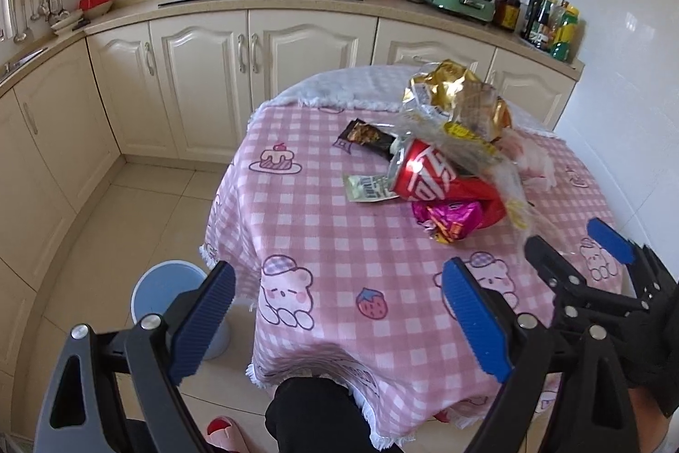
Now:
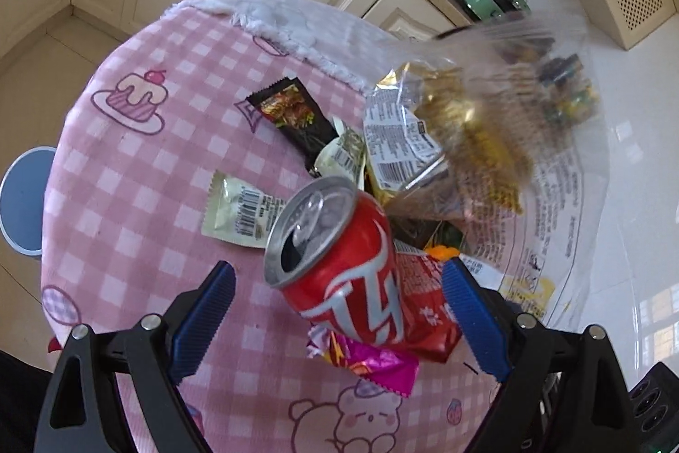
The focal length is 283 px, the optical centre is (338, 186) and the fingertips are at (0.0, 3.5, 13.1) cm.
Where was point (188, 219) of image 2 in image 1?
[339, 200]
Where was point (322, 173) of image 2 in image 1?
[396, 153]
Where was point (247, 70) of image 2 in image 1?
[327, 126]
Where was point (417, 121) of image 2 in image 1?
[434, 108]
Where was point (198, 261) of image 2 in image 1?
[353, 216]
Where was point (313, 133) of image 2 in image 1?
[382, 142]
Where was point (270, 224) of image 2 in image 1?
[382, 188]
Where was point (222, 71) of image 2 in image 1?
[314, 132]
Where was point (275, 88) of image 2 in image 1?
[349, 128]
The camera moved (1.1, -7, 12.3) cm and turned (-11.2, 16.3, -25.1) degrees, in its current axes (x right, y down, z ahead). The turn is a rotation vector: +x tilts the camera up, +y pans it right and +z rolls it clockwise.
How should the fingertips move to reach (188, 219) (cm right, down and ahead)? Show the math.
Same point in image 1: (339, 200)
Lens distortion: large, but it mostly cancels out here
Without the rotation = (339, 200) rotated by (11.2, -16.3, 25.1) degrees = (264, 126)
Shift in y = 126 − 219 = -93 px
Pixels from centre = 126 − 186 = -60 px
Depth = (focal length × move down − pixels from centre × move ahead) ÷ shift = (283 × (-7) − (-60) × 12.3) ÷ (-93) = (-1981 − (-738)) ÷ (-93) = -1243 ÷ (-93) = 13.4 cm
Right of the camera ≈ -7.9 cm
Down from the camera ≈ 1.8 cm
Offset = (right, down, depth) − fingertips = (-7.9, 1.8, 13.4) − (0.0, 3.5, 13.1) = (-7.9, -1.7, 0.3) cm
Between the fingers? no
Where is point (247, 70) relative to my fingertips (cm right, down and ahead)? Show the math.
Same point in image 1: (327, 126)
Lens distortion: too large to triangulate
Depth ≈ 19.6 cm
Right of the camera ≈ -6.9 cm
Down from the camera ≈ -8.9 cm
Offset = (right, down, depth) − fingertips = (-6.9, -8.9, 19.6) − (0.0, 3.5, 13.1) = (-6.9, -12.4, 6.5) cm
Between the fingers? no
